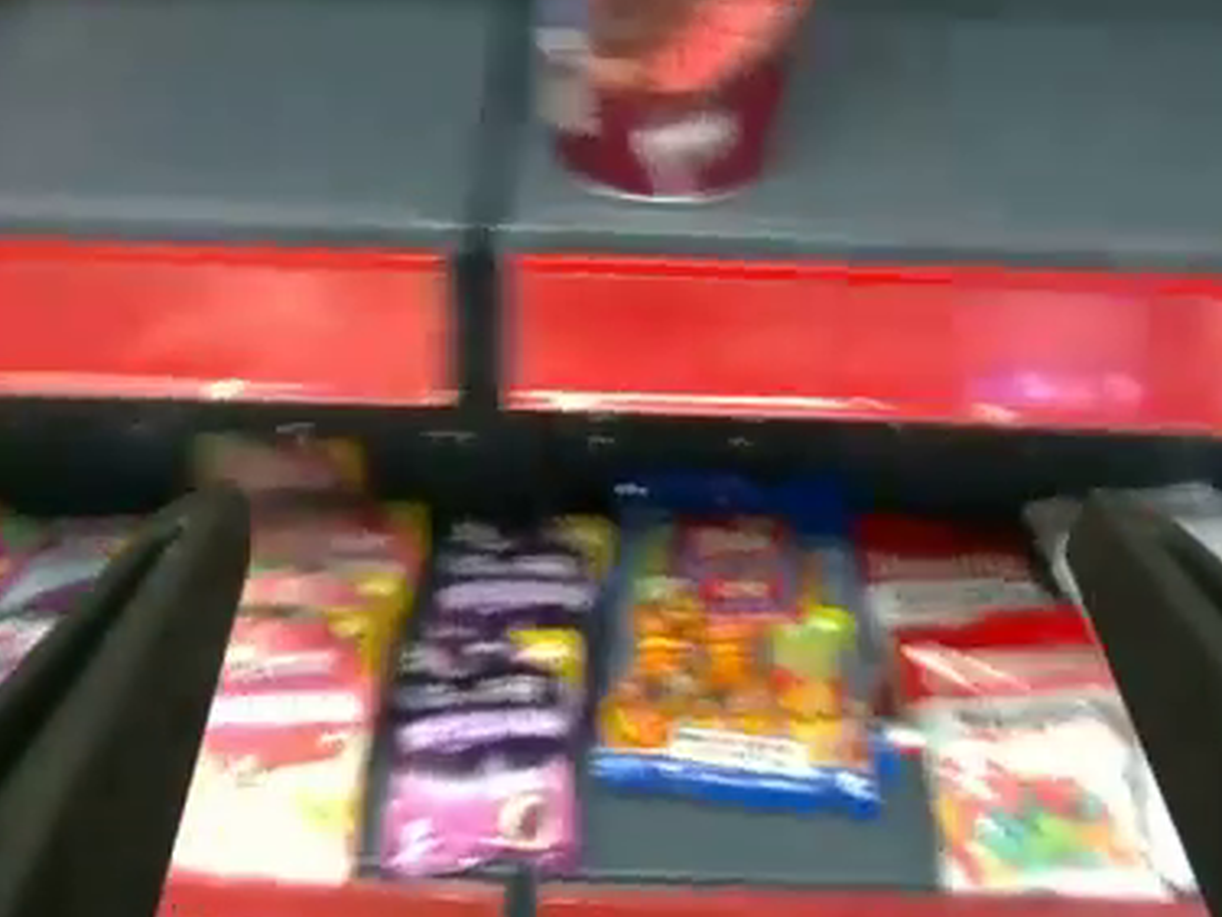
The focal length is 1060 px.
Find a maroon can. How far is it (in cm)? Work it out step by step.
Location: (664, 37)
Edge pixels: (544, 84), (781, 84)
Size in pixels = 781 - 544 = 237 px
True size ≈ 6.0 cm
Distance from the camera = focal length · true size / size in pixels = 1060 · 6.0 / 237 = 26.8 cm
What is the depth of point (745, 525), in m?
0.691
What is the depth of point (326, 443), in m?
0.717
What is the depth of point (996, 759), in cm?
60.3
